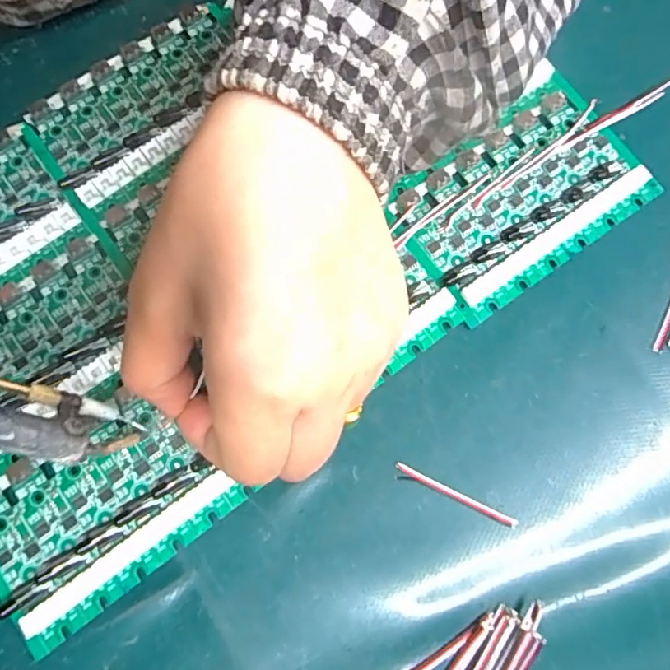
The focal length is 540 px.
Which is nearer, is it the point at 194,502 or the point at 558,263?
the point at 194,502

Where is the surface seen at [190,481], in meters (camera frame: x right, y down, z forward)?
(-0.055, 0.056, 0.205)

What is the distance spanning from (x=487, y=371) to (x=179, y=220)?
0.134 meters

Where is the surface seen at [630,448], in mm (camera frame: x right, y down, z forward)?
(115, 44, 210)

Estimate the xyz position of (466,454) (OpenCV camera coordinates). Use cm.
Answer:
(5.2, 4.7, 21.1)

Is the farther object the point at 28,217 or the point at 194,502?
the point at 28,217

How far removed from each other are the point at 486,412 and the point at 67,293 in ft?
0.582

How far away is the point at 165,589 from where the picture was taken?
0.199 meters

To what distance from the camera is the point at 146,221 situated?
23.0 cm

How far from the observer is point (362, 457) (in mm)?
212

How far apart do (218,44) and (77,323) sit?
14.1 cm

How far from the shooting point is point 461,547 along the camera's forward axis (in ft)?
0.666

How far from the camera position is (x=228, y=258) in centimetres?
14.3

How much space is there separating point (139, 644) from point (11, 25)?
267 mm

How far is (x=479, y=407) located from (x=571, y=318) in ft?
0.178

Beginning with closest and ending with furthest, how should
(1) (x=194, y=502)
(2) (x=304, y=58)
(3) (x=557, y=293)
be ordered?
(2) (x=304, y=58) → (1) (x=194, y=502) → (3) (x=557, y=293)

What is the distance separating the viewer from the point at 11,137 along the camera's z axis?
0.235 m

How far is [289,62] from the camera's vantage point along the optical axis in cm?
14.5

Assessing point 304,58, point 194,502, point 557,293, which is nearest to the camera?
point 304,58

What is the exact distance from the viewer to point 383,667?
0.632 ft

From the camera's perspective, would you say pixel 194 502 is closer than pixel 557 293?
Yes

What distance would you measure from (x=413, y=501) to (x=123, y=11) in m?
0.256

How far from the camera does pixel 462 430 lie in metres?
0.213
